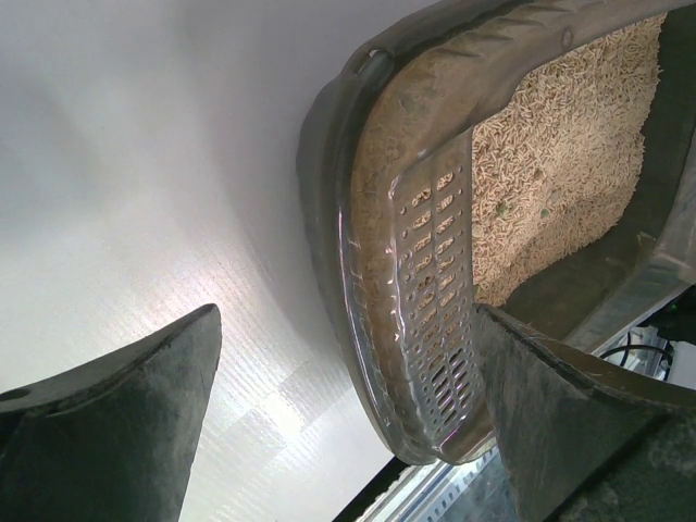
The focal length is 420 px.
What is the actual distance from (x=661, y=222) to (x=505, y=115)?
9.54 inches

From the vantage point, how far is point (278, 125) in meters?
0.195

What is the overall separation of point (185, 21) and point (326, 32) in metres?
0.064

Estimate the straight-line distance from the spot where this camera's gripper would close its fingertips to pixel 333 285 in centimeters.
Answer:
3.0

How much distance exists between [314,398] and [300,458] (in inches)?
1.88

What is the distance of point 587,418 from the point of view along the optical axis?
76 millimetres

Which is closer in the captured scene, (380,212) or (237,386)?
(380,212)

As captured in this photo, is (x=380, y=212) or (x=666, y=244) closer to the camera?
(x=380, y=212)

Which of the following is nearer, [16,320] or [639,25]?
[16,320]

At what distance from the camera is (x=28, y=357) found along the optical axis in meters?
0.165

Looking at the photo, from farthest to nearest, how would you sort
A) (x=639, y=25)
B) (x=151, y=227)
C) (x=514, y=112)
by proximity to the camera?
1. (x=639, y=25)
2. (x=514, y=112)
3. (x=151, y=227)

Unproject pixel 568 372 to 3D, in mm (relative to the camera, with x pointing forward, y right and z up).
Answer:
(85, 44, -22)

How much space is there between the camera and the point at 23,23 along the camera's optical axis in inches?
5.20

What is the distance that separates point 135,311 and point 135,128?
0.077m

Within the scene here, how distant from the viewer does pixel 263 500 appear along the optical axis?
0.920 ft

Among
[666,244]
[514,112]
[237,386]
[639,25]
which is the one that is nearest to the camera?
[237,386]

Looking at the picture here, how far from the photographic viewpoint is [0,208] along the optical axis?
144 millimetres

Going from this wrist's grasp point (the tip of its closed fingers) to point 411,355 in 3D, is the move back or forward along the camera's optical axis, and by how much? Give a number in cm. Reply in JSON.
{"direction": "forward", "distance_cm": 4.6}

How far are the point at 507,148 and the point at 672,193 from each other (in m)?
0.237

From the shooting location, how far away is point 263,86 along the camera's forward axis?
0.604ft

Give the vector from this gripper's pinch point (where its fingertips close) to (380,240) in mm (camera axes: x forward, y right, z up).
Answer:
(12, 13, 26)

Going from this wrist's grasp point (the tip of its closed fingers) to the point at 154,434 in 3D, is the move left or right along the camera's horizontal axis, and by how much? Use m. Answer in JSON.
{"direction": "left", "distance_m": 0.044}

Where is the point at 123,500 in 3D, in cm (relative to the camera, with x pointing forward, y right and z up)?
(8.6, -4.7, -4.9)

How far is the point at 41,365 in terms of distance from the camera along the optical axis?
169mm

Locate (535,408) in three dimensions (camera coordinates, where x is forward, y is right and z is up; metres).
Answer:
(0.098, 0.043, -0.034)

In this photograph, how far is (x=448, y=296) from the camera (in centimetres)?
20.3

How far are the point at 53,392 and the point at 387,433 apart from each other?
6.87 inches
